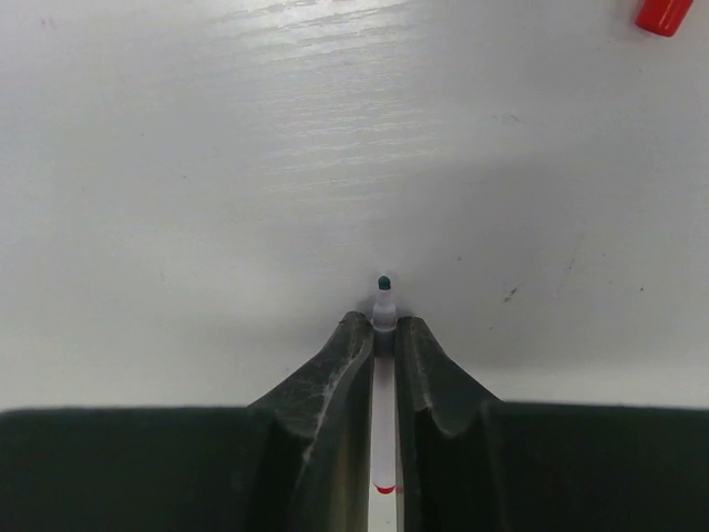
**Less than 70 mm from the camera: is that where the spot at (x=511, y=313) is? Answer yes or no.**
No

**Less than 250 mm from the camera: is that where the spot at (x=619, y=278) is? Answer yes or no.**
Yes

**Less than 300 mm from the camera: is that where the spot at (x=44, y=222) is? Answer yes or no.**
Yes

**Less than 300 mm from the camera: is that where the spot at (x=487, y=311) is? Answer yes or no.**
Yes

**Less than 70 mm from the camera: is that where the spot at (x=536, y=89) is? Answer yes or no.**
No

